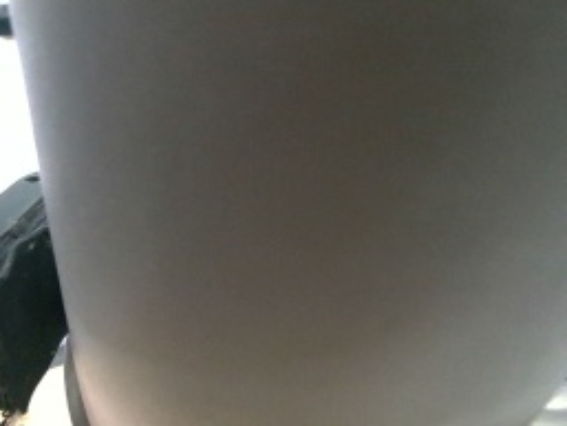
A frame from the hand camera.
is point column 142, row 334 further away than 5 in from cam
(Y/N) N.
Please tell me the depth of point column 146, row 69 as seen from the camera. About 1.7 in.
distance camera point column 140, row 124 About 1.8 in.
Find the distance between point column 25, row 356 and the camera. About 3.0 in.
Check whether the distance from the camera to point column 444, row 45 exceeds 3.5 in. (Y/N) N.
